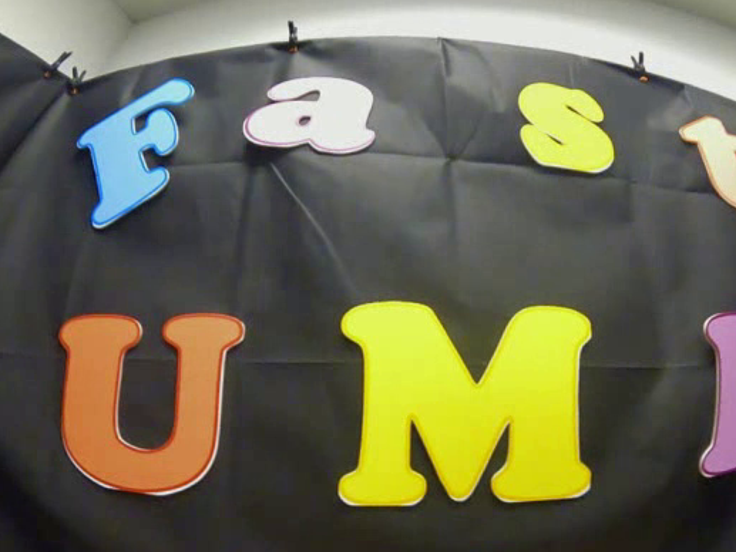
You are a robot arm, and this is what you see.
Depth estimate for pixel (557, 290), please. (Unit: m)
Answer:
0.621 m.
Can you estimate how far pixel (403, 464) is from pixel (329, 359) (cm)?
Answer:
18.3 cm.
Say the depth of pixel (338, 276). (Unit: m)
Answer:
0.639 m.
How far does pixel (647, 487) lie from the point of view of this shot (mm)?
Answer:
483 mm.
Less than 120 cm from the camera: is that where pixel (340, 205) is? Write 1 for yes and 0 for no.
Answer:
1
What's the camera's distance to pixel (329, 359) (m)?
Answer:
0.585 m.
